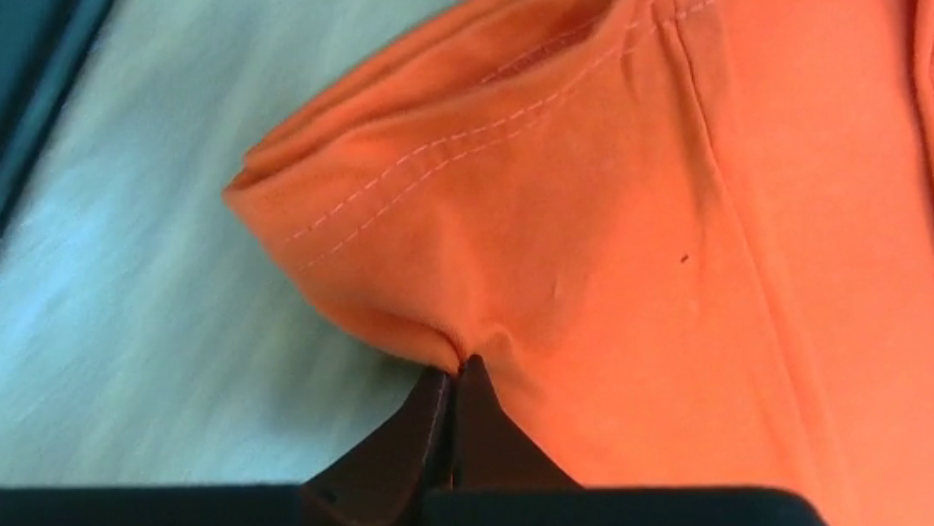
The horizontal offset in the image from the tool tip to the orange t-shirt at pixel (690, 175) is 5cm to the right.
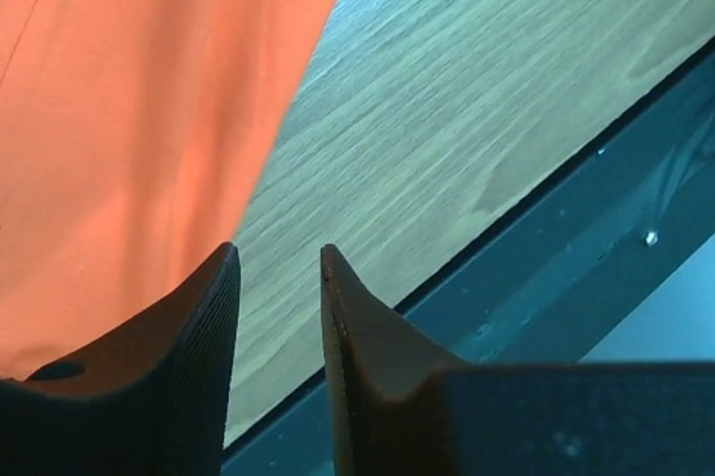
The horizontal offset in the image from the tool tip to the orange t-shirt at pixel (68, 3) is 6cm to the left.
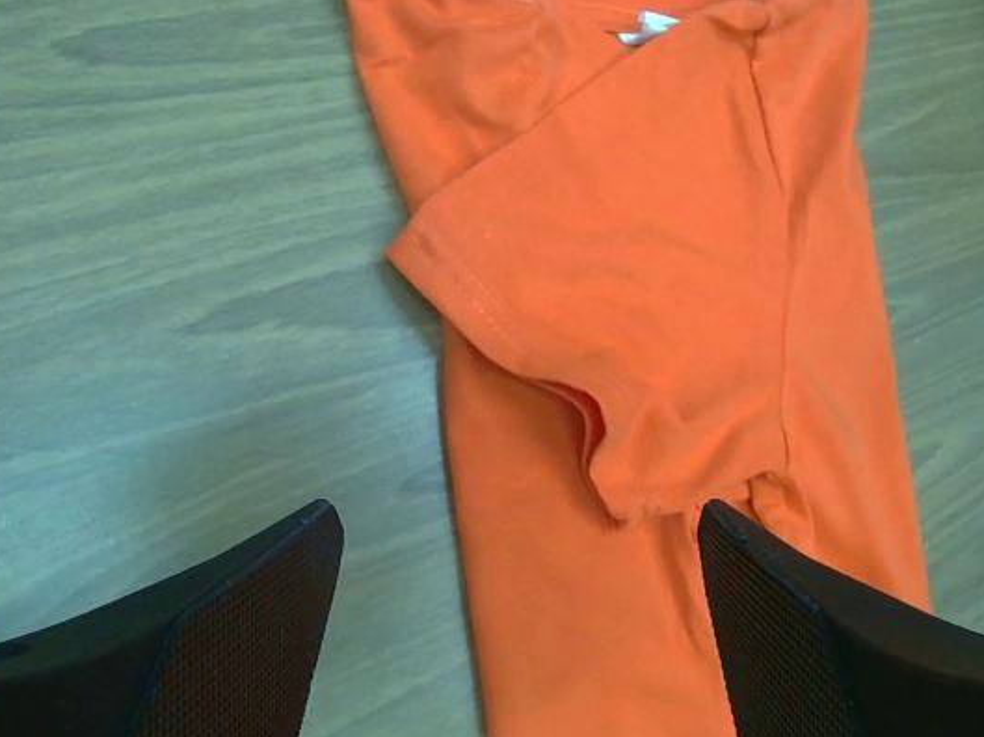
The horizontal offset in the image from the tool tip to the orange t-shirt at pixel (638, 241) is 4cm to the right.
